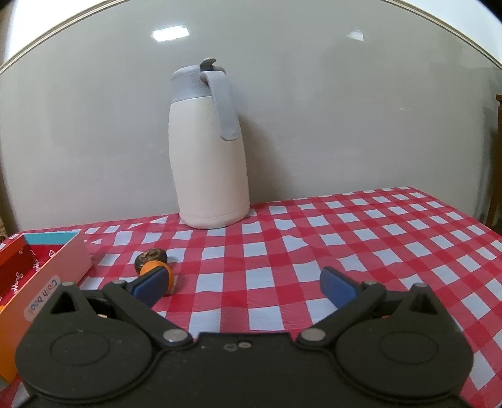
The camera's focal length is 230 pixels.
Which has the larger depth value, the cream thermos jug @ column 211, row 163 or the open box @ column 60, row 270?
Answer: I think the cream thermos jug.
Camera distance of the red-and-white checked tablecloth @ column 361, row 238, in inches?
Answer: Looks like 11.9 inches.
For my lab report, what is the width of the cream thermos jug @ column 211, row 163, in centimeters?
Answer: About 12.0 centimeters across.
